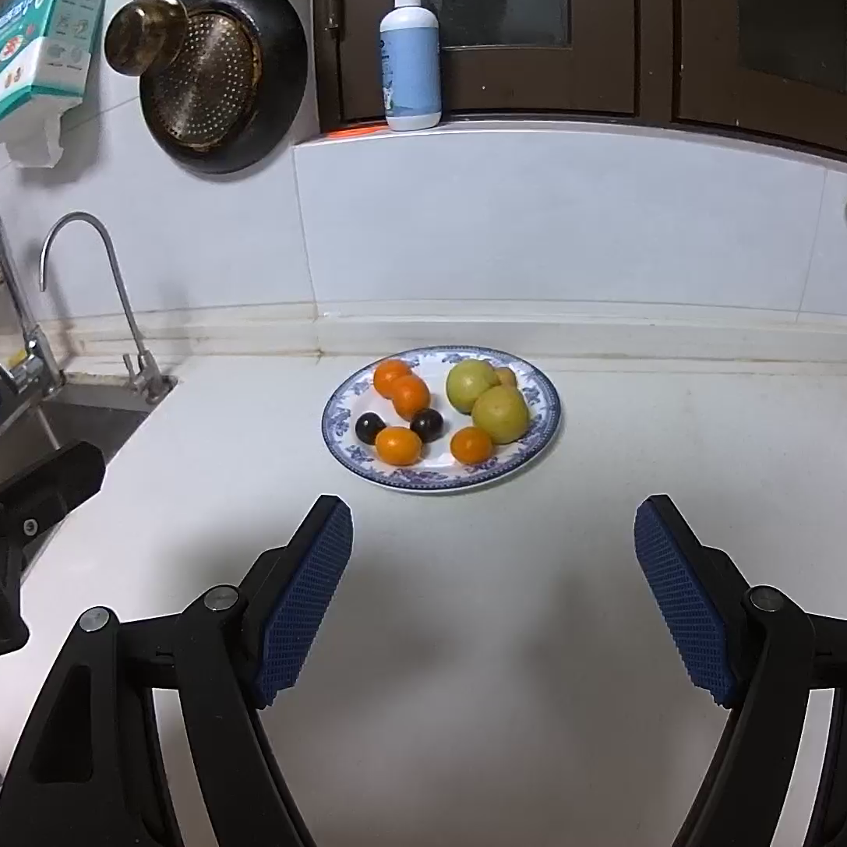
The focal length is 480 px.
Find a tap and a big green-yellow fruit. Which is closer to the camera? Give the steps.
Tap: at (146, 380), depth ≈ 47.9 cm
Big green-yellow fruit: at (501, 412), depth ≈ 39.0 cm
Compare the depths: 39.0 < 47.9
Closer to the camera: big green-yellow fruit
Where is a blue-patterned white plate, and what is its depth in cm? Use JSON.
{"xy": [436, 472], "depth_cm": 37.1}
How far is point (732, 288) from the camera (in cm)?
49.6
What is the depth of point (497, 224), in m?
0.479
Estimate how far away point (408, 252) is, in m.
0.500
